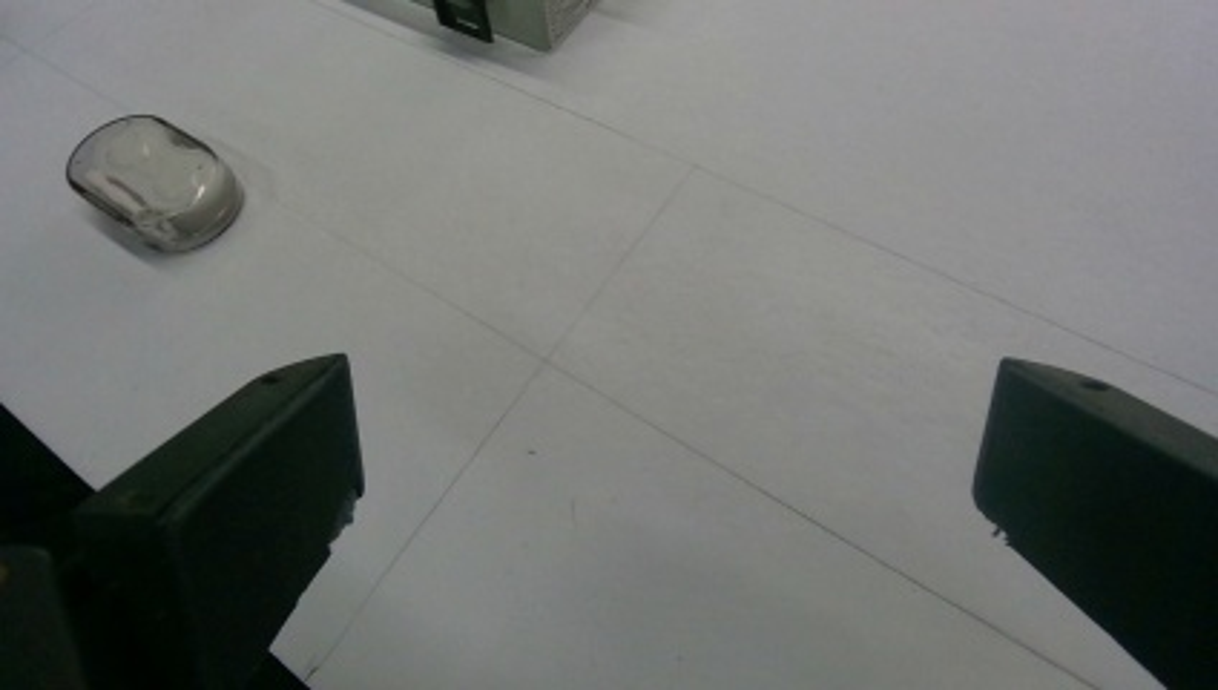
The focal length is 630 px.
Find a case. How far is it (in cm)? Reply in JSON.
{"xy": [153, 179], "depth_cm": 22.3}
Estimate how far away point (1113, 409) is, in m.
0.072
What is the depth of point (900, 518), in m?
0.170
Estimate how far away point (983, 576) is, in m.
0.162
